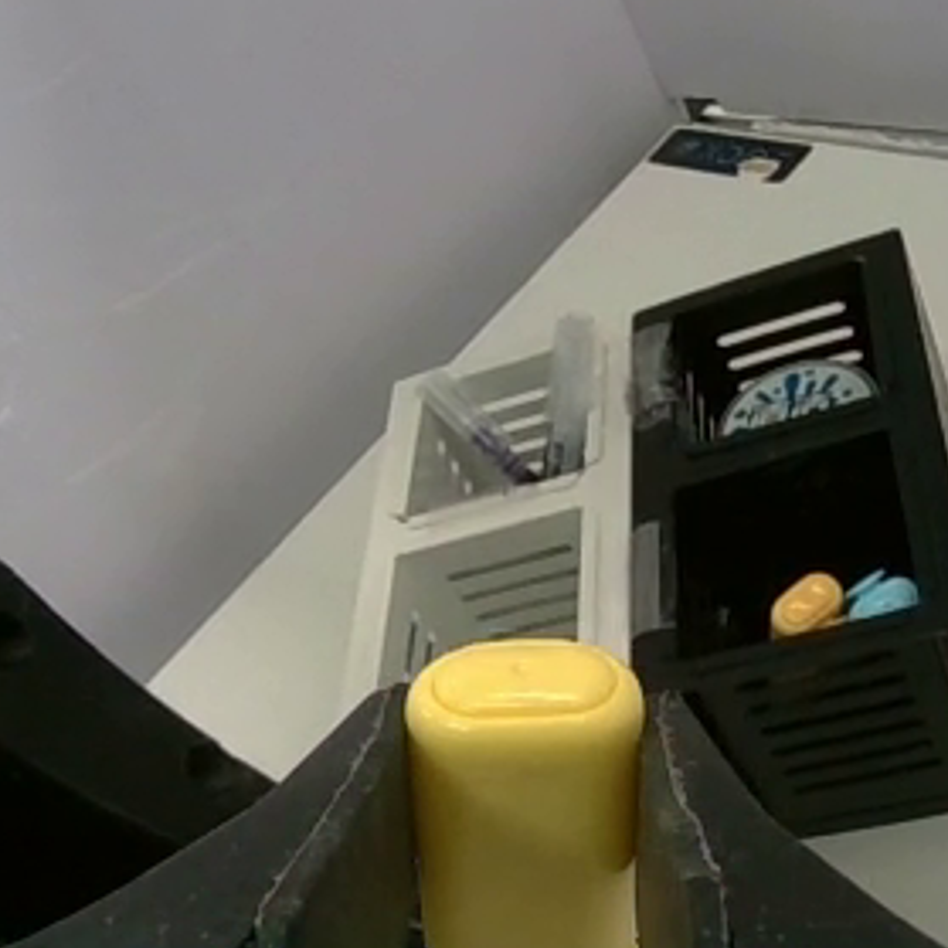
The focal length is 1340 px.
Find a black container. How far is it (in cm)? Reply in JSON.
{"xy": [881, 718], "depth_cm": 42.8}
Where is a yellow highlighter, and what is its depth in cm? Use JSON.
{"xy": [528, 732], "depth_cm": 12.7}
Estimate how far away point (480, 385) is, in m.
0.55
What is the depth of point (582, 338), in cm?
51.3
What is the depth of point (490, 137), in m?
0.81
